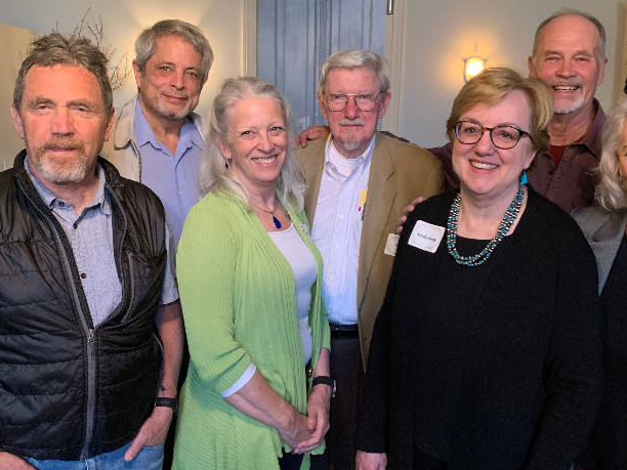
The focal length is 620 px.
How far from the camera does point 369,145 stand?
223cm

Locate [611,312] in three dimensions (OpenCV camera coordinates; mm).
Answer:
(716, 188, 1457)

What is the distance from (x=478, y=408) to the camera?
142 cm

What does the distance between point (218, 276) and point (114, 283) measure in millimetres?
242

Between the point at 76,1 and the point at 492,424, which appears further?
the point at 76,1

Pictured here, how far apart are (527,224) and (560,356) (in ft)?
1.03

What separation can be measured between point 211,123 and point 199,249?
0.43 m

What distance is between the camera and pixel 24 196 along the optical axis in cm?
143

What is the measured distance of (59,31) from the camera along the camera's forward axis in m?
5.29

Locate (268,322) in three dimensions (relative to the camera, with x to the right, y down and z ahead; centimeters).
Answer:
(-12, 23, 162)

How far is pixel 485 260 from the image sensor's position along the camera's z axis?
1.46 m

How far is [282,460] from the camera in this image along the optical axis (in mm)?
1754

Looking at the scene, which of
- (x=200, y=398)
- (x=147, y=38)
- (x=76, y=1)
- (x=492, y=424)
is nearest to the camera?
(x=492, y=424)

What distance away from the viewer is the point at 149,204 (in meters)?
1.61

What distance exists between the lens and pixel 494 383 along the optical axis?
1.41 metres

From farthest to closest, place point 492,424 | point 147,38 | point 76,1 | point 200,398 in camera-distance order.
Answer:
point 76,1
point 147,38
point 200,398
point 492,424

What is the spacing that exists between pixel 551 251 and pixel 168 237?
958mm

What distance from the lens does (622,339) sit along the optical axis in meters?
1.44

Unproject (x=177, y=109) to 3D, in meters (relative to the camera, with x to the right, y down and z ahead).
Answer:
(-0.50, -0.46, 2.31)

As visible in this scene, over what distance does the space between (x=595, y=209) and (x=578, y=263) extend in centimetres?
36

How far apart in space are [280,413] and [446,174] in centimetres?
113

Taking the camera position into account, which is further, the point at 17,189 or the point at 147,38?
the point at 147,38

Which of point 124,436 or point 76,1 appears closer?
point 124,436
